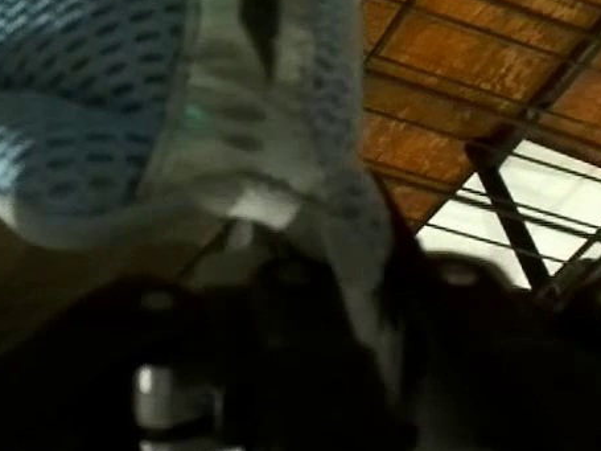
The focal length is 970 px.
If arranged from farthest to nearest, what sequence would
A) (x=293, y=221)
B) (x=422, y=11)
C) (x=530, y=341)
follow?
(x=422, y=11) → (x=293, y=221) → (x=530, y=341)

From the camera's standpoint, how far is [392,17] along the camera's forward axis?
0.622m

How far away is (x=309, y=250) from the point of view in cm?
13.8

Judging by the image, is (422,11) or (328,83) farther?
(422,11)

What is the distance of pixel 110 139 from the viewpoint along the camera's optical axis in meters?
0.128

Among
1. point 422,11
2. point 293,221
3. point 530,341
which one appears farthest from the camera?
point 422,11

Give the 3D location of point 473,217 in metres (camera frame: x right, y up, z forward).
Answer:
(0.129, 0.008, 0.778)

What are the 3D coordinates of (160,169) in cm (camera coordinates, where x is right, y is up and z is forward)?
(-1.9, 0.7, 12.7)

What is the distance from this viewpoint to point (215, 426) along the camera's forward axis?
5.01 inches

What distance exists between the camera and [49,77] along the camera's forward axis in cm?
13.3

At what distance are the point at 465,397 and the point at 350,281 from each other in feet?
0.096

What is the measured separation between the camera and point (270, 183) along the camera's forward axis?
13.2 cm

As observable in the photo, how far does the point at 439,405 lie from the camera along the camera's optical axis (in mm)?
121

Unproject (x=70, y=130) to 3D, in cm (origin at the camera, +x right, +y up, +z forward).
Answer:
(-3.1, 1.3, 12.8)

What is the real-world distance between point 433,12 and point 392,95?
75mm

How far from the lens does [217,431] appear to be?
128 mm

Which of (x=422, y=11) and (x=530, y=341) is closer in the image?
(x=530, y=341)

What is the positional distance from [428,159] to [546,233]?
0.140 meters

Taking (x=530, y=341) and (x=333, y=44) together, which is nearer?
(x=530, y=341)

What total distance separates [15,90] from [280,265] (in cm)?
4.5

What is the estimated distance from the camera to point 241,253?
5.55 inches

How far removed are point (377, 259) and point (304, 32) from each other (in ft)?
0.113
